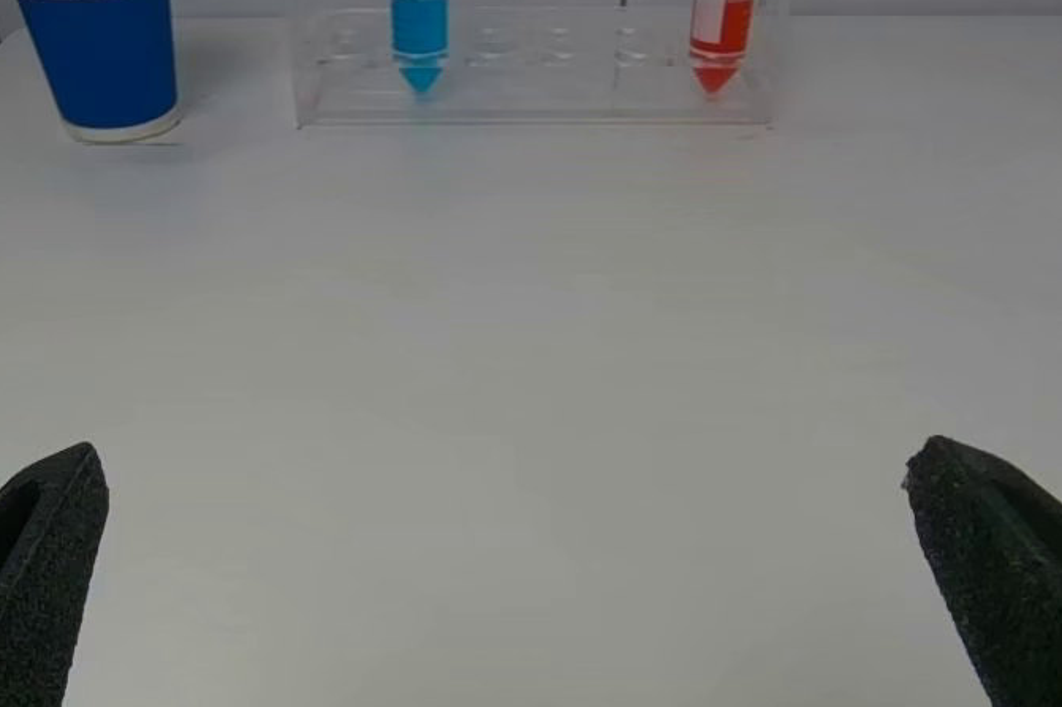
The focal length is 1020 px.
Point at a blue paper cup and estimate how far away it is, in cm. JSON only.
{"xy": [79, 40], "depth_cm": 47.5}
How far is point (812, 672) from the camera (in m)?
0.26
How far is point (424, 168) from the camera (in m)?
0.49
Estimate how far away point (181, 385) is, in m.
0.36
